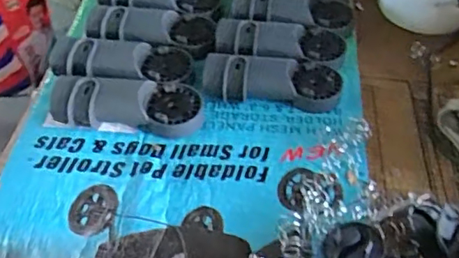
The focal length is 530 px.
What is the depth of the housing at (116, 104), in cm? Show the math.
Edge pixels: (50, 96), (203, 115)
True span ≈ 17.5 cm
Span in pixels = √((203 - 50)² + (115 - 96)²) = 154 px
Depth = focal length · true span / span in pixels = 530 · 17.5 / 154 = 60.2 cm
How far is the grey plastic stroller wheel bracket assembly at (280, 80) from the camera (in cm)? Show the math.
Edge pixels: (202, 73), (341, 91)
True span ≈ 16.8 cm
Span in pixels = √((341 - 202)² + (91 - 73)²) = 140 px
Depth = focal length · true span / span in pixels = 530 · 16.8 / 140 = 63.6 cm
